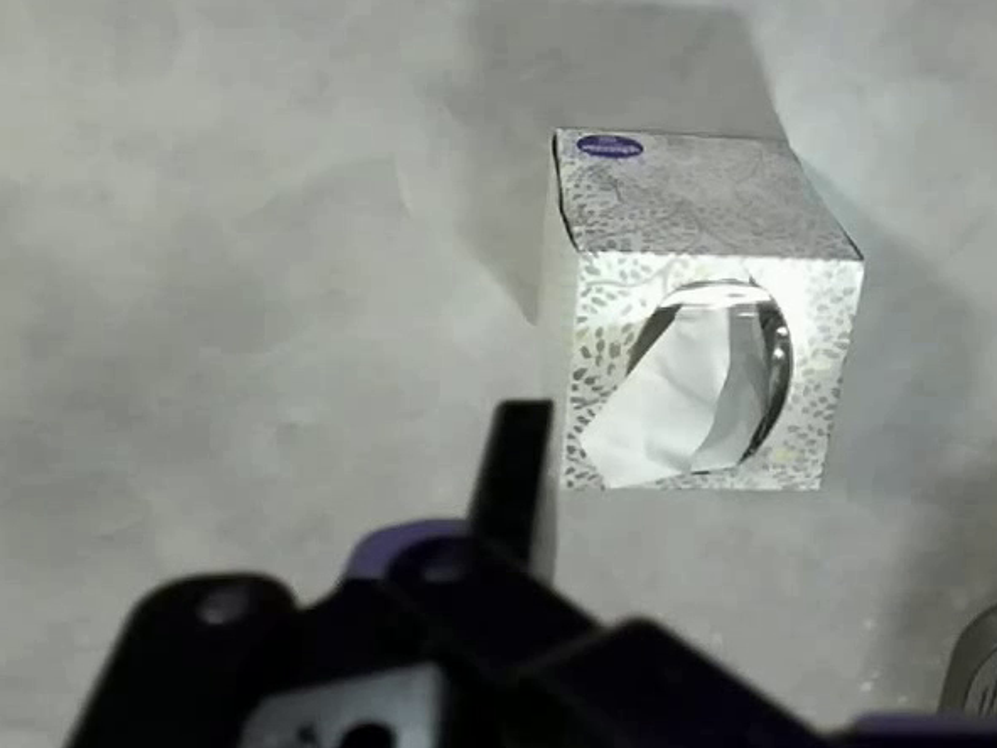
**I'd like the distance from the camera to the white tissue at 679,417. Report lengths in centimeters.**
46.8

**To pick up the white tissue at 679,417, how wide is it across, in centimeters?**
8.0

